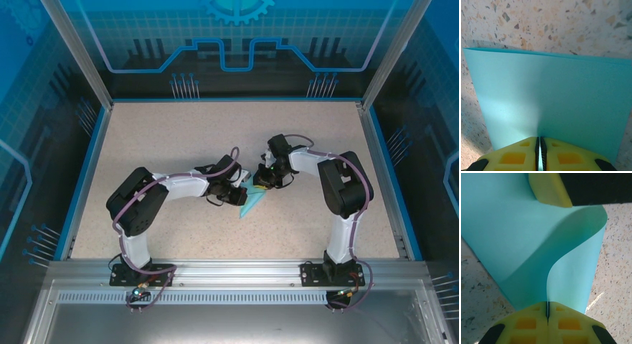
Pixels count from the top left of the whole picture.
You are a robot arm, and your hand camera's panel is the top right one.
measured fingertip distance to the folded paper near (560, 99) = 1.5 inches
